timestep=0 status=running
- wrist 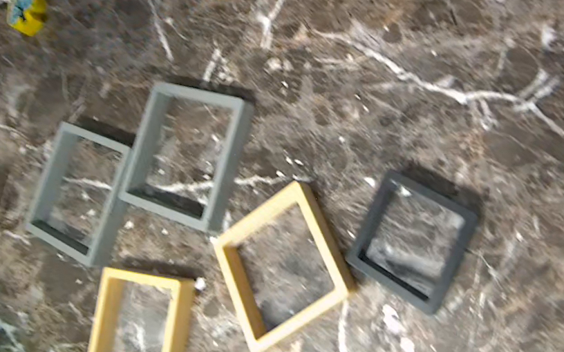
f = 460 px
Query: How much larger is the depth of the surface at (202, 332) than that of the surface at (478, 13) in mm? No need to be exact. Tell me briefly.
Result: It's 86 mm farther away.
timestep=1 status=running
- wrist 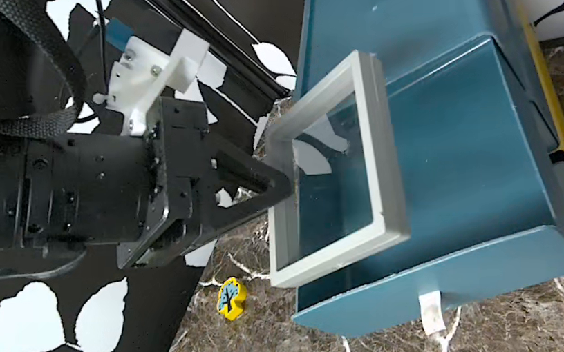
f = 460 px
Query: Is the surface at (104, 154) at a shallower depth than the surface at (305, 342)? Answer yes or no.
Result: Yes.
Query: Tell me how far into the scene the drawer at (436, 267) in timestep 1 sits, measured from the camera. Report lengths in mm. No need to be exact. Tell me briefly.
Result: Looks like 261 mm.
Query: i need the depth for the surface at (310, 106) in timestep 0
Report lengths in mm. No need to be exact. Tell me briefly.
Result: That's 387 mm.
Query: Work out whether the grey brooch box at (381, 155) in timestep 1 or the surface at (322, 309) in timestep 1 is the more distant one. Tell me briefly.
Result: The more distant is the surface at (322, 309) in timestep 1.
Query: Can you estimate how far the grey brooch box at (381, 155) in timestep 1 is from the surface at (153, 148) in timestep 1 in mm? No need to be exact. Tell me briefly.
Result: 122 mm
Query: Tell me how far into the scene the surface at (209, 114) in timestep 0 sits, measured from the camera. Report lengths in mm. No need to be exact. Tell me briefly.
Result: Roughly 443 mm from the viewpoint.
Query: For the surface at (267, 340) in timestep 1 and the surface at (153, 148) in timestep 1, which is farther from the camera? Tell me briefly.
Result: It's the surface at (267, 340) in timestep 1.
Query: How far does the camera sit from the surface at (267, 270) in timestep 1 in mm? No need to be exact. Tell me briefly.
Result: 702 mm from the camera.
